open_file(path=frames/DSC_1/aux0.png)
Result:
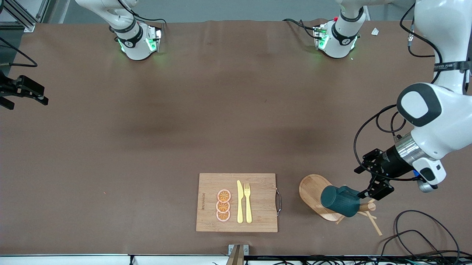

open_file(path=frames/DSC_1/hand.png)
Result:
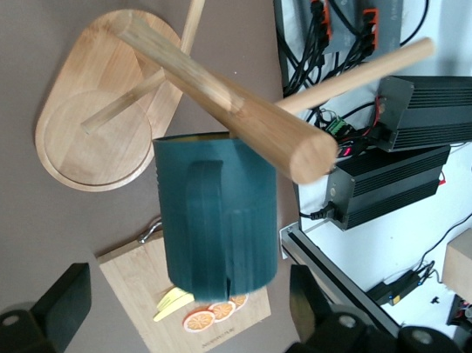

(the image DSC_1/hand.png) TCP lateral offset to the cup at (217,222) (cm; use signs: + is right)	1.4
